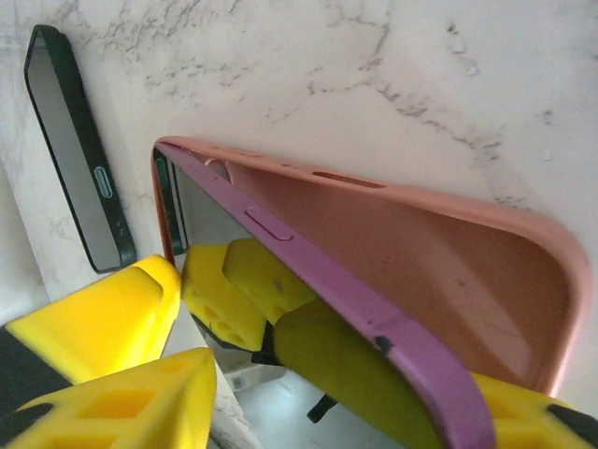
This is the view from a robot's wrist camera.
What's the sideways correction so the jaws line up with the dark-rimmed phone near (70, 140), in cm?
left by 14.0 centimetres
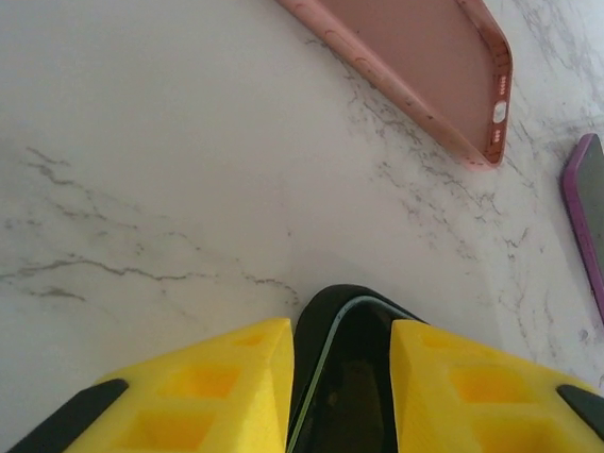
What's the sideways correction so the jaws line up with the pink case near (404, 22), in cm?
right by 2.3 centimetres
